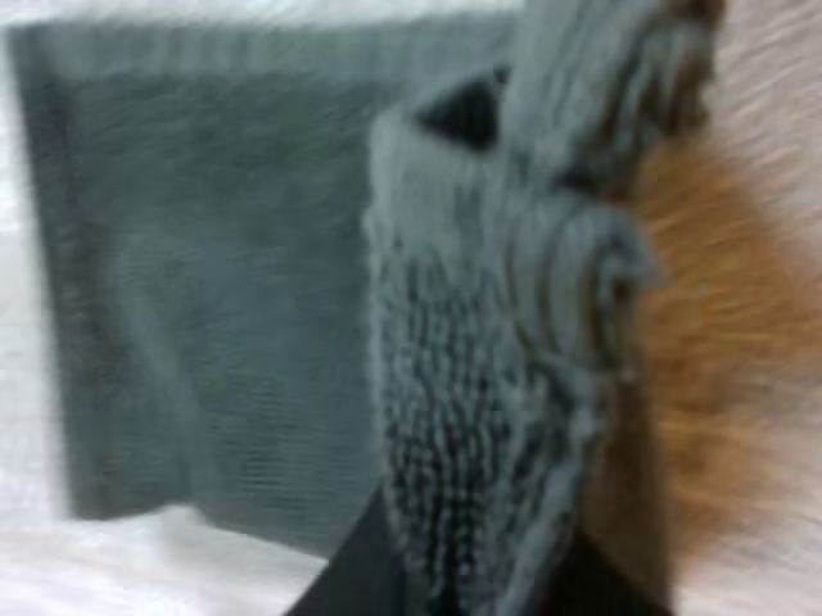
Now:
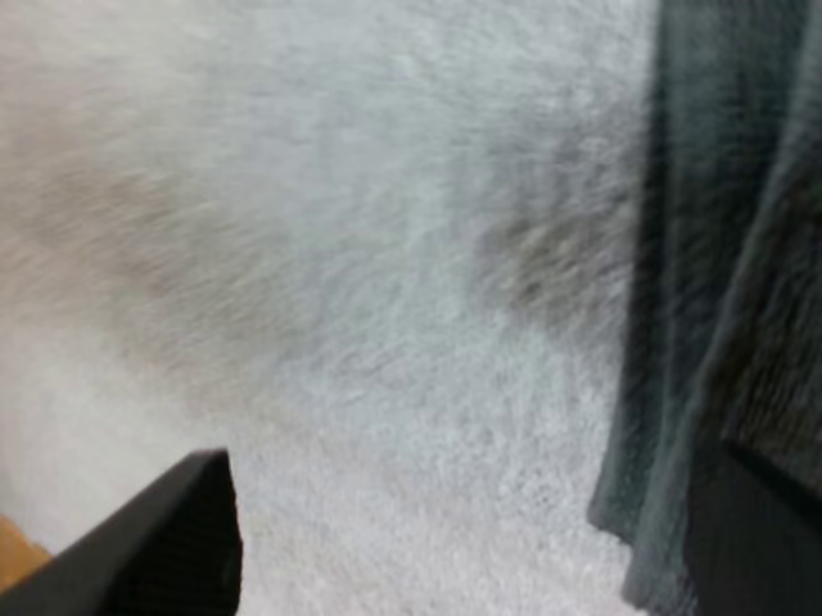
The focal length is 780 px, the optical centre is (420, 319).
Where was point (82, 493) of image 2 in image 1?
out of view
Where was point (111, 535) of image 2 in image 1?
on the gripper
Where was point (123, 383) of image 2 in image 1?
out of view
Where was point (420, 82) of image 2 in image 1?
out of view
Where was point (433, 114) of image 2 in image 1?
out of view
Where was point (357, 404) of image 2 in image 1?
out of view
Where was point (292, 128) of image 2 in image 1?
out of view
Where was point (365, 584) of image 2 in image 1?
out of view
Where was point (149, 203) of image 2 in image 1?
out of view
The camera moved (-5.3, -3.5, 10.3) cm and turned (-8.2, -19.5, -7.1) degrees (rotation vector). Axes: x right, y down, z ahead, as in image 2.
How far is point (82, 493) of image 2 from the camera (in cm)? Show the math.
Same point in image 1: out of view, so can't triangulate
Estimated depth ≈ 36.6 cm
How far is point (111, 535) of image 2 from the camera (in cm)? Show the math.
Same point in image 1: it moves with the camera, so can't triangulate
Estimated depth ≈ 8.1 cm
